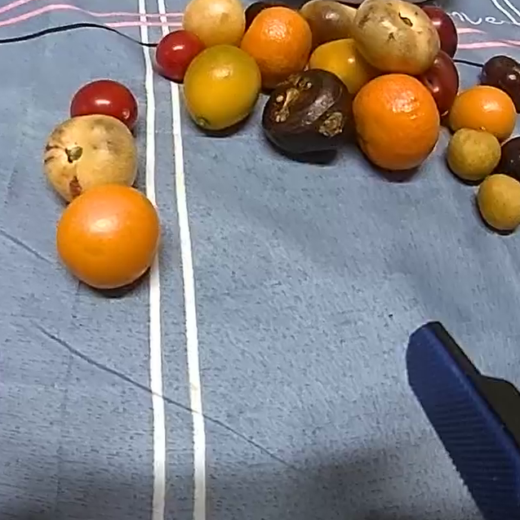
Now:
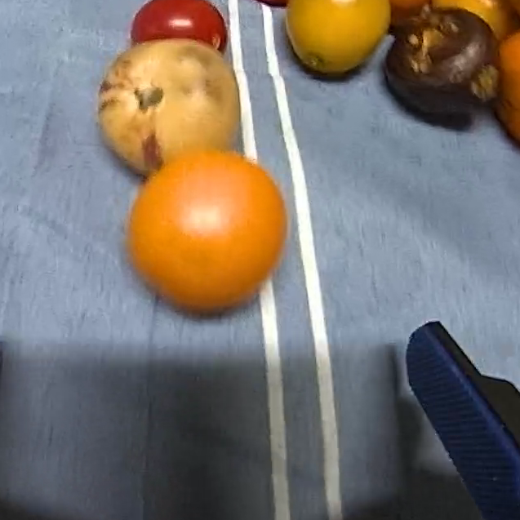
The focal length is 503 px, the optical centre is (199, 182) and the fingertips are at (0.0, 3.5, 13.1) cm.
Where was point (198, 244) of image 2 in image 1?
[95, 241]
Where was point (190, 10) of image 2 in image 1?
[109, 92]
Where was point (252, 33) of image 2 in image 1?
[163, 106]
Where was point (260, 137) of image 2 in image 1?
[159, 179]
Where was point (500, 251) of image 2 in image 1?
[342, 250]
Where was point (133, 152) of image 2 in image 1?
[64, 190]
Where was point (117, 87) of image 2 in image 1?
[54, 148]
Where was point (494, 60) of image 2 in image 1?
[341, 106]
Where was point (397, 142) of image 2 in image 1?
[267, 176]
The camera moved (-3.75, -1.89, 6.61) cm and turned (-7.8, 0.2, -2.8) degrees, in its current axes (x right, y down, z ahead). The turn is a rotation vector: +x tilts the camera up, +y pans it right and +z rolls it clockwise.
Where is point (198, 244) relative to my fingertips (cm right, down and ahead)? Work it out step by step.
Match in image 1: (95, 241)
Lens distortion: small
Without the rotation = (95, 241) rotated by (7.8, -0.2, 2.8) degrees = (93, 167)
Parallax in x = 93 - 198 = -105 px
Pixels from centre = 93 - 199 = -106 px
Depth = (focal length * move right - pixels from centre * move ahead) / parallax = (503 * (-3.75) - (-106) * 6.61) / (-105) = (-1886.25 - (-700.66)) / (-105) = -1185.59 / (-105) = 11.3 cm
Right of the camera = (x - centre x) * depth / focal length = (198 - 199) * 11.3 / 503 = 0.0 cm
Down from the camera = (y - centre y) * depth / focal length = (244 - 182) * 11.3 / 503 = 1.4 cm
From the fingertips = (right, down, depth) - fingertips = (0.0, 1.4, 11.3) - (0.0, 3.5, 13.1) = (0.0, -2.1, -1.8) cm
Between the fingers? no
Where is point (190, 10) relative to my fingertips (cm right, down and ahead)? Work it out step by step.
Match in image 1: (109, 92)
Lens distortion: small
Without the rotation = (109, 92) rotated by (7.8, -0.2, 2.8) degrees = (110, 14)
Parallax in x = 110 - 190 = -80 px
Pixels from centre = 110 - 199 = -89 px
Depth = (focal length * move right - pixels from centre * move ahead) / parallax = (503 * (-3.75) - (-89) * 6.61) / (-80) = (-1886.25 - (-588.29)) / (-80) = -1297.96 / (-80) = 16.2 cm
Right of the camera ~ -0.3 cm
Down from the camera ~ -5.8 cm
From the fingertips = (right, down, depth) - fingertips = (-0.3, -5.8, 16.2) - (0.0, 3.5, 13.1) = (-0.3, -9.3, 3.1) cm
Between the fingers? no
